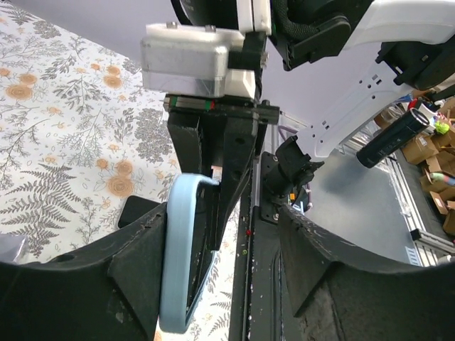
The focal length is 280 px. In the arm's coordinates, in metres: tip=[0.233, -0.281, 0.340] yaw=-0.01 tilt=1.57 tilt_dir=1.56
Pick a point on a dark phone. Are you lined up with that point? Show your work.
Dark phone: pixel (136, 206)
Spot straight below the gripper: (130, 326)
Offset right in the picture ≈ -0.033 m (measured in the arm's xy plane; from this camera angle, the point appears right of the landing spot)
Offset up in the picture ≈ 0.180 m
Picture right, in the arm's axes = (cos(yaw), sin(yaw)) = (cos(-0.01), sin(-0.01)) = (1.000, -0.010)
Picture up, in the arm's axes = (-sin(yaw), cos(yaw)) = (0.010, 1.000)
Move = offset right * picture right + offset up * picture up = -0.033 * (1.000, -0.010) + 0.180 * (0.010, 1.000) = (-0.031, 0.180) m
Target = tip + move = (0.233, -0.281) + (-0.031, 0.180) = (0.202, -0.101) m
Distance to move = sqrt((-0.031)^2 + 0.180^2) = 0.183 m
Lined up (within 0.02 m)? 0.183 >= 0.02, so no
